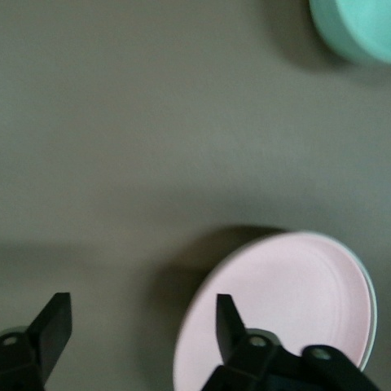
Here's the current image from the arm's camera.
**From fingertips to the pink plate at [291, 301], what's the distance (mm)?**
The straight-line distance between the gripper tips and the pink plate at [291, 301] is 175 mm.

